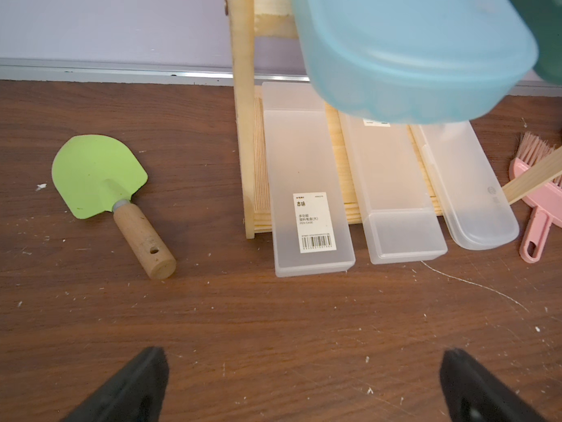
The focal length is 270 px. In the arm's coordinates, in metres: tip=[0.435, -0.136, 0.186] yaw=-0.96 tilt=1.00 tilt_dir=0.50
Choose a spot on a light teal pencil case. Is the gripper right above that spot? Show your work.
Light teal pencil case: at (401, 27)
Where the gripper would land: (271, 357)
Error right in the image ≈ 0.016 m
Error up in the image ≈ 0.073 m
Image right, in the arm's axes = (cos(yaw), sin(yaw)) = (cos(-0.96), sin(-0.96)) = (0.574, -0.819)
Image up, in the arm's axes = (-sin(yaw), cos(yaw)) = (0.819, 0.574)
Move = error right × image right + error up × image up = 0.016 × (0.574, -0.819) + 0.073 × (0.819, 0.574) = (0.069, 0.029) m
Goal = tip + move = (0.435, -0.136) + (0.069, 0.029) = (0.504, -0.107) m
Distance to move = √(0.069² + 0.029²) = 0.075 m
Lined up (within 0.02 m)? 0.075 ≥ 0.02, so no
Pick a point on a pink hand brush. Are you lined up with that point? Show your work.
Pink hand brush: at (552, 196)
Where the gripper would land: (271, 357)
Error right in the image ≈ 0.370 m
Error up in the image ≈ 0.182 m
Image right, in the arm's axes = (cos(yaw), sin(yaw)) = (cos(-0.96), sin(-0.96)) = (0.574, -0.819)
Image up, in the arm's axes = (-sin(yaw), cos(yaw)) = (0.819, 0.574)
Move = error right × image right + error up × image up = 0.370 × (0.574, -0.819) + 0.182 × (0.819, 0.574) = (0.361, -0.199) m
Goal = tip + move = (0.435, -0.136) + (0.361, -0.199) = (0.796, -0.335) m
Distance to move = √(0.361² + (-0.199)²) = 0.412 m
Lined up (within 0.02 m)? 0.412 ≥ 0.02, so no
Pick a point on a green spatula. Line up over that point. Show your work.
Green spatula: at (102, 179)
Where the gripper would land: (271, 357)
Error right in the image ≈ -0.184 m
Error up in the image ≈ 0.148 m
Image right, in the arm's axes = (cos(yaw), sin(yaw)) = (cos(-0.96), sin(-0.96)) = (0.574, -0.819)
Image up, in the arm's axes = (-sin(yaw), cos(yaw)) = (0.819, 0.574)
Move = error right × image right + error up × image up = -0.184 × (0.574, -0.819) + 0.148 × (0.819, 0.574) = (0.016, 0.236) m
Goal = tip + move = (0.435, -0.136) + (0.016, 0.236) = (0.451, 0.100) m
Distance to move = √(0.016² + 0.236²) = 0.237 m
Lined up to begin with (within 0.02 m)? 0.237 ≥ 0.02, so no
